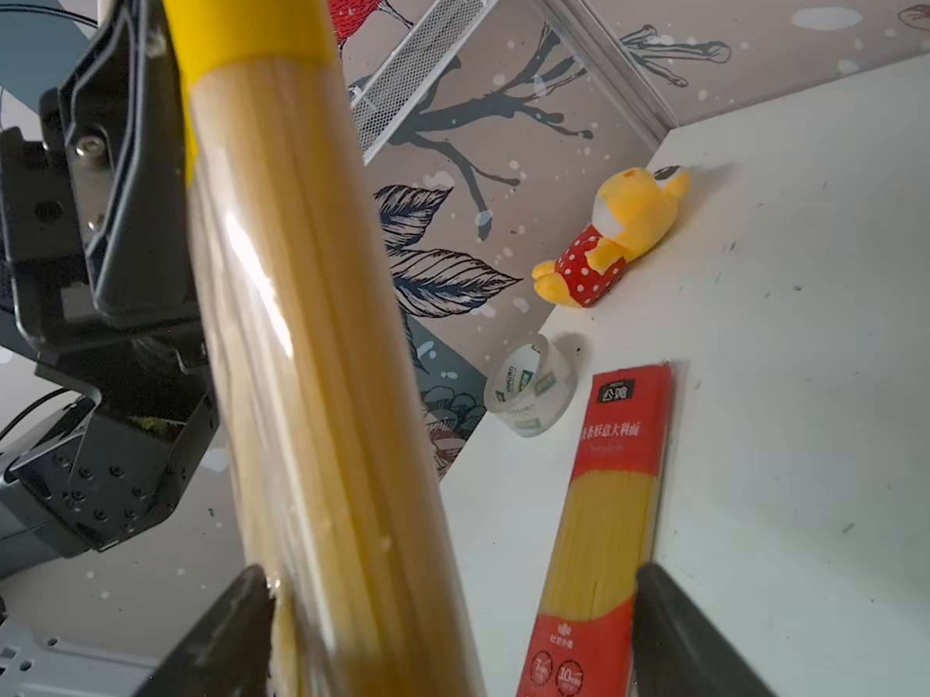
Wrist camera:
range to the yellow plush toy located at (635, 210) = 58.8 centimeters.
range to the red-ended packet located at (577, 664) = 35.7 centimeters.
range to the tape roll located at (530, 388) = 56.8 centimeters.
width of the tape roll located at (530, 388) in scene = 9.6 centimeters.
